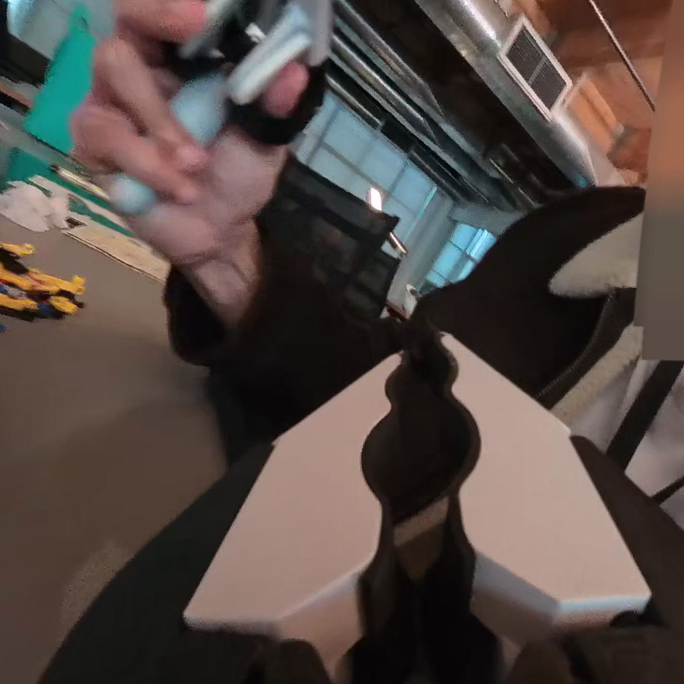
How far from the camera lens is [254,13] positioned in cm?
26.4

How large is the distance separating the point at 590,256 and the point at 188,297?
316mm

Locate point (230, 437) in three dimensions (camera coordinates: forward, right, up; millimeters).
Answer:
(377, -80, -73)

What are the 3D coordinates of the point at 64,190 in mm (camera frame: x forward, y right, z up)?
(928, -444, 243)

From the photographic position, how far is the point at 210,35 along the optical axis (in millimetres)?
263

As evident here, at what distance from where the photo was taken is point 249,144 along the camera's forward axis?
29.6 centimetres

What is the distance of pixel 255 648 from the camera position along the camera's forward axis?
60 millimetres

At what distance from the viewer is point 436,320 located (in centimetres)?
41.4

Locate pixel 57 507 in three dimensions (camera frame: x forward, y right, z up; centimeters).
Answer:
(24.8, -13.1, -8.0)

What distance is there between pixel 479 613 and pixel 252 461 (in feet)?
0.159

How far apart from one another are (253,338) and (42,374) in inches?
5.22

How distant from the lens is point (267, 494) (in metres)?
0.084

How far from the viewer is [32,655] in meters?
0.178

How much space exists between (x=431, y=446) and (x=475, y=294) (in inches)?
5.76

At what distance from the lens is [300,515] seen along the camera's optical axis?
0.258ft

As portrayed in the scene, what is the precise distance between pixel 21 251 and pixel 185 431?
0.902 feet

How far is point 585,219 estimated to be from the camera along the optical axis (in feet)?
1.345
